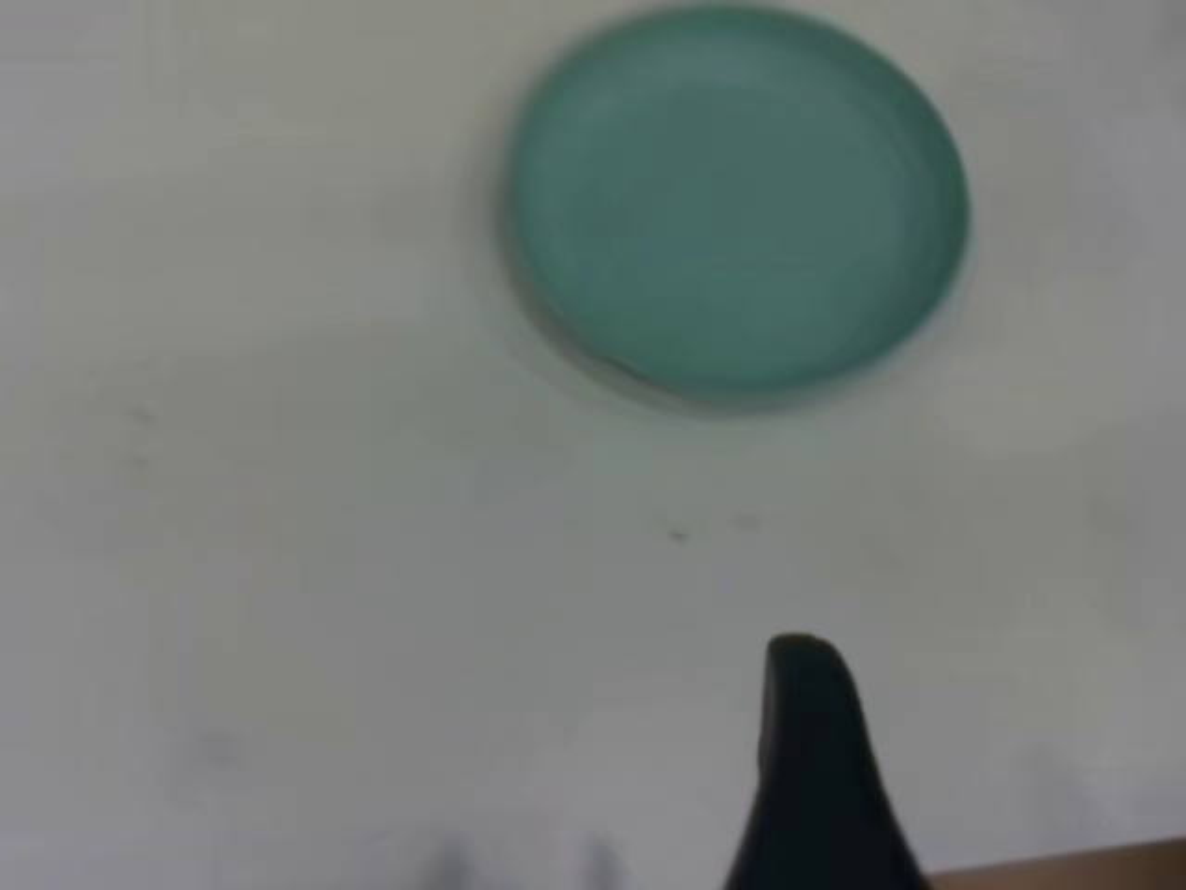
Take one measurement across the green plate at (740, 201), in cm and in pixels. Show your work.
Real size: about 19.2 cm
Edges: (526, 105), (938, 300)
Size in pixels = sqrt((938 - 526)^2 + (300 - 105)^2) = 456 px
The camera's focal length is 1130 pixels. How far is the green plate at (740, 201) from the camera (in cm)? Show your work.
Depth = focal length * real size / size in pixels = 1130 * 19.2 / 456 = 47.6 cm
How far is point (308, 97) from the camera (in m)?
0.49
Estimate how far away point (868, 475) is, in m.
0.46
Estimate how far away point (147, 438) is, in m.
0.43
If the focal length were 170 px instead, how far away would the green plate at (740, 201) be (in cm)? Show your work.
Depth = focal length * real size / size in pixels = 170 * 19.2 / 456 = 7.2 cm
